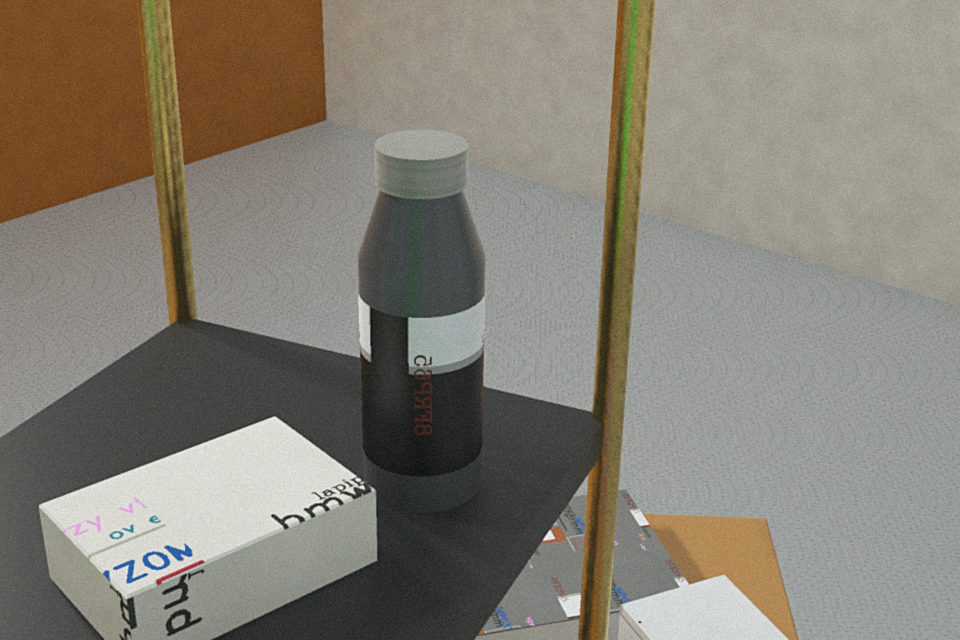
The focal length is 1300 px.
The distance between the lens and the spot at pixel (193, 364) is 21.6 inches.
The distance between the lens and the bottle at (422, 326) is 16.6 inches.
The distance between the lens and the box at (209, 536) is 15.4 inches.
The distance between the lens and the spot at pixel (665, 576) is 32.0 inches.
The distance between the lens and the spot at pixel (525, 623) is 30.3 inches.
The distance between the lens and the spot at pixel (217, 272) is 117.7 inches.
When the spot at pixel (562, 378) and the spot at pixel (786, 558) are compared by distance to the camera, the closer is the spot at pixel (786, 558).
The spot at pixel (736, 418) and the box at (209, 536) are 83.6 inches apart.
